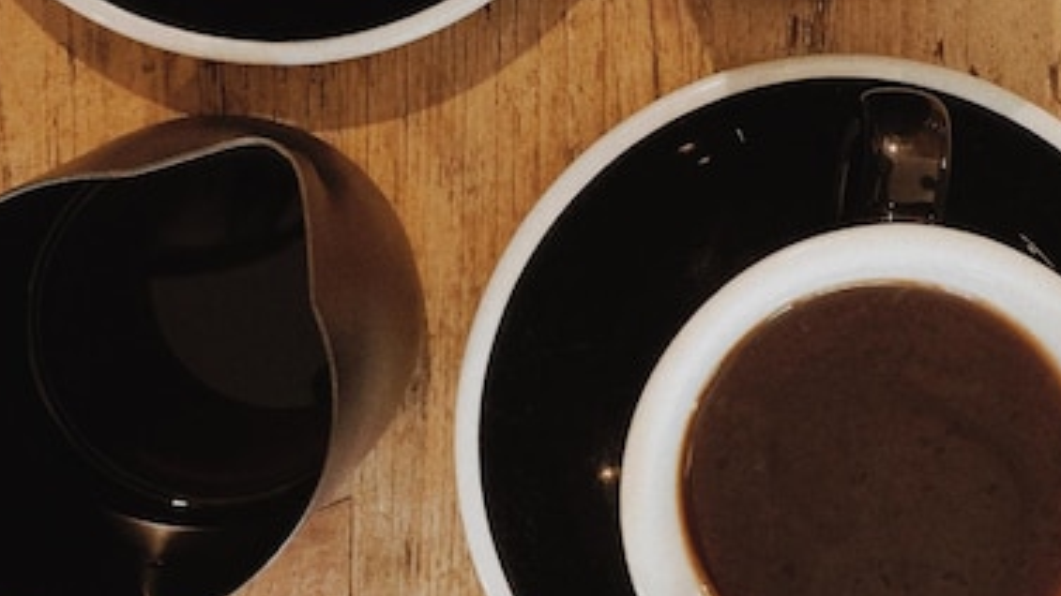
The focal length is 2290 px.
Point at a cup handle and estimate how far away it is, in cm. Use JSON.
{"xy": [896, 158], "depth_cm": 38.7}
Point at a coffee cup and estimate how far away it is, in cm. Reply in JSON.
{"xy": [901, 493], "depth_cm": 41.1}
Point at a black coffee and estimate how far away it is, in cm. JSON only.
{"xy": [890, 490], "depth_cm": 41.0}
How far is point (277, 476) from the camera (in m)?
0.431
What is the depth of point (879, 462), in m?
0.410
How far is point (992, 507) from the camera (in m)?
0.412
